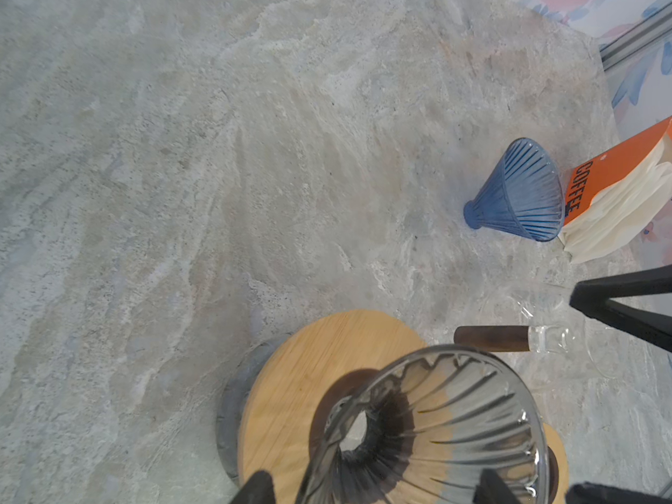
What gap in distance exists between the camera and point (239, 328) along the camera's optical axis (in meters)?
0.268

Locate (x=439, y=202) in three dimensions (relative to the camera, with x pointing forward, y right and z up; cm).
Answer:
(38.1, 11.1, 4.9)

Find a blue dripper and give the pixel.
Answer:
[517, 196]

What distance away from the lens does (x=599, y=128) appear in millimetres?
581

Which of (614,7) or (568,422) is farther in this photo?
(614,7)

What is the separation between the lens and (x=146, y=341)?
24.3cm

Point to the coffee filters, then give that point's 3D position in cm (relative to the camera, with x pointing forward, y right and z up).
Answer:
(616,212), at (41.2, 34.5, 4.5)

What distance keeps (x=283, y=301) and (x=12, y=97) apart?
19.6 centimetres

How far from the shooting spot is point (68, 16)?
10.50 inches

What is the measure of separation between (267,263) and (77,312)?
0.117 meters

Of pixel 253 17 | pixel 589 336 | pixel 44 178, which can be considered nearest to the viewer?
pixel 44 178

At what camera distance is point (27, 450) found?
0.208 metres

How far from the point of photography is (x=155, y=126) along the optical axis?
0.274m

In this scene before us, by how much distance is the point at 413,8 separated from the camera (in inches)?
16.62

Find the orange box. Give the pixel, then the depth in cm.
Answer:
[611, 169], 43.4 cm

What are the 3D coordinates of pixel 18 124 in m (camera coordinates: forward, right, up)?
(0.242, -0.185, 0.069)

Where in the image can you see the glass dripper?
[420, 455]

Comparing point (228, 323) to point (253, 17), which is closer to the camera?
point (228, 323)

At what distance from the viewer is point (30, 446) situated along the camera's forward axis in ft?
0.687

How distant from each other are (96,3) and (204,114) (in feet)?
0.290

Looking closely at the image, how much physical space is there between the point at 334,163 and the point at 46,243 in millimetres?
206
